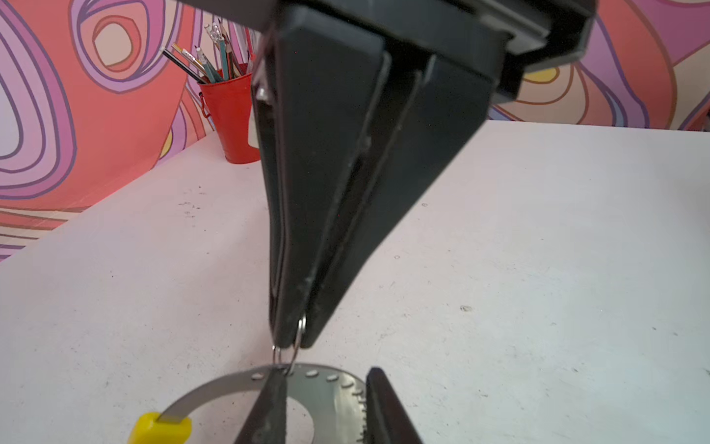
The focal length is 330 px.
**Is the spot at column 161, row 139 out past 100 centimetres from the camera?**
No

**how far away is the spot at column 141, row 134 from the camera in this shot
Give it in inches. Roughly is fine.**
21

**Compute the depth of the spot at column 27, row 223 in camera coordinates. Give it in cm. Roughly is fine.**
42

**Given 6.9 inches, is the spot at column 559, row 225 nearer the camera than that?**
No

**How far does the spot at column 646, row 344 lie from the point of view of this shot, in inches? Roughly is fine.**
9

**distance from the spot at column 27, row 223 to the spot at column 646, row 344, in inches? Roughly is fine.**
26

